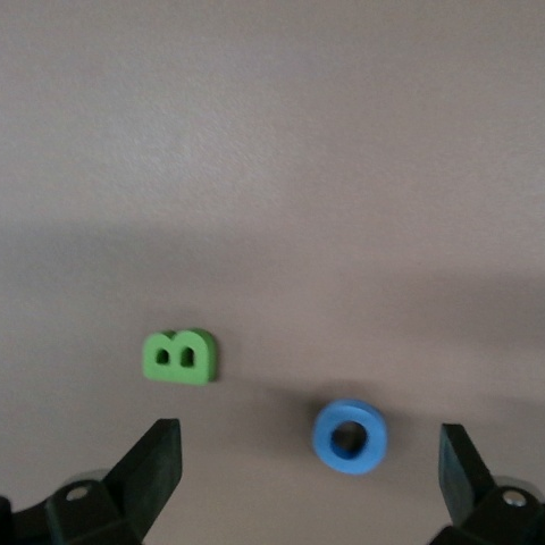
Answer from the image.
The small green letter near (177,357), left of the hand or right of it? left
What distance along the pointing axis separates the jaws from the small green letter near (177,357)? 4.1 cm
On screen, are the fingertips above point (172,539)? yes
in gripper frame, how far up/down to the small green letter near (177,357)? up: 2.2 cm
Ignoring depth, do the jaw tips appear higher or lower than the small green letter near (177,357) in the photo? lower
